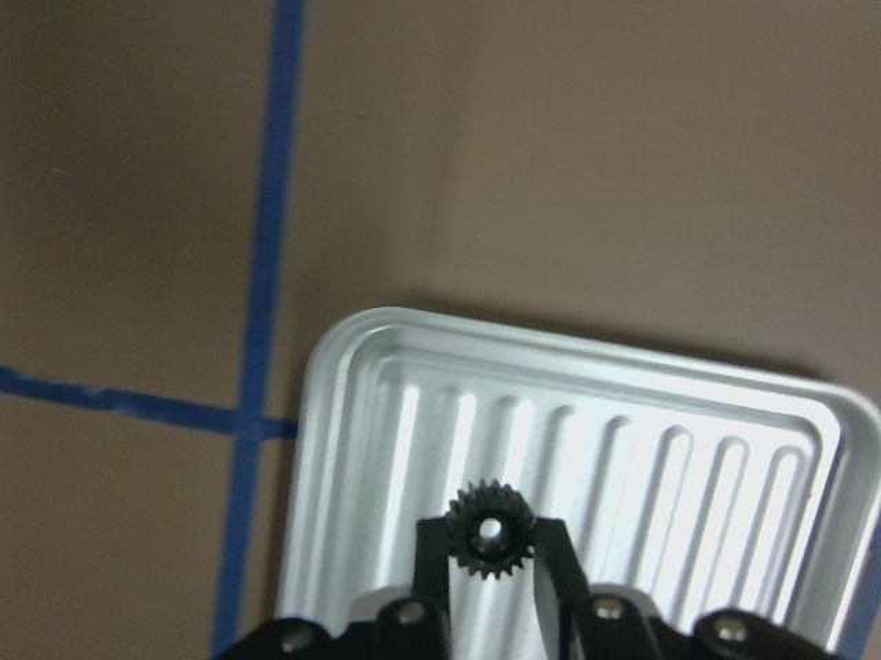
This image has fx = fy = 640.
the small black bearing gear width, estimated: 2.0 cm
